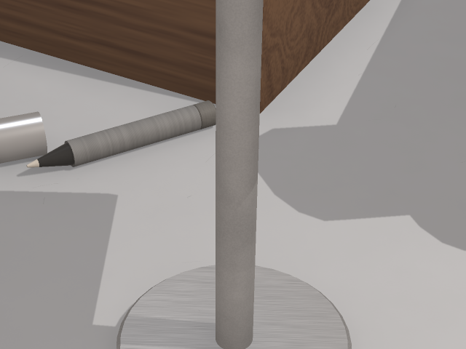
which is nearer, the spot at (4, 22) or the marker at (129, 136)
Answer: The marker at (129, 136) is nearer the lens.
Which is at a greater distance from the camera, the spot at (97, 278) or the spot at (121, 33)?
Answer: The spot at (121, 33), it's more distant.
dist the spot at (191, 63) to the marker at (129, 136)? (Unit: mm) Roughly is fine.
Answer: Approximately 78 millimeters.
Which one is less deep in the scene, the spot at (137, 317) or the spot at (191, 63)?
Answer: The spot at (137, 317), it seems.
